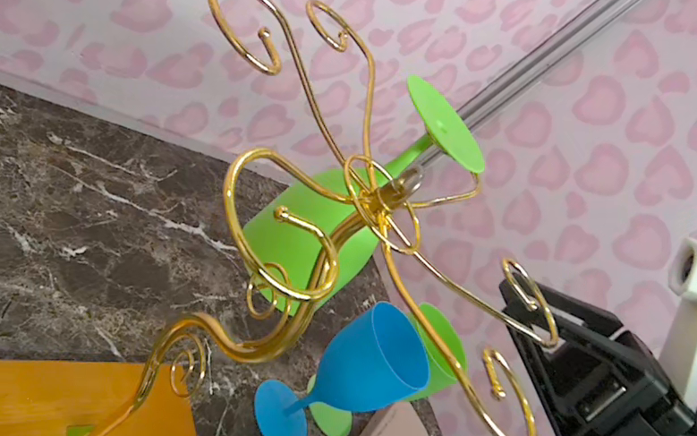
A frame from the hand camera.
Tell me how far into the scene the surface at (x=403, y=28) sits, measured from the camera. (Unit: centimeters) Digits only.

79.9

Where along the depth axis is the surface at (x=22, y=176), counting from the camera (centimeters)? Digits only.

54.2

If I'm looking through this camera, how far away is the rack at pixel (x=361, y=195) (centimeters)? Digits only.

31.5

